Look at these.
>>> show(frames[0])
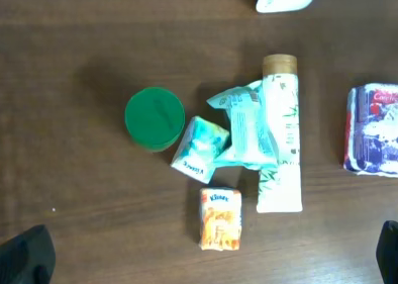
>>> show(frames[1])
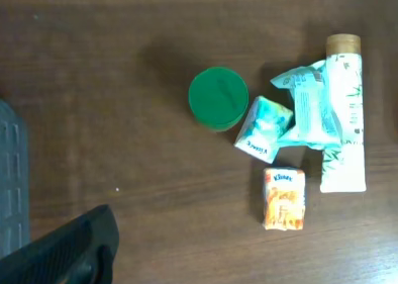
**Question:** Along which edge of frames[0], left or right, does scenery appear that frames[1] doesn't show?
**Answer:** right

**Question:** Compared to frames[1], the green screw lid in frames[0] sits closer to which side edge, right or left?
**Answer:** left

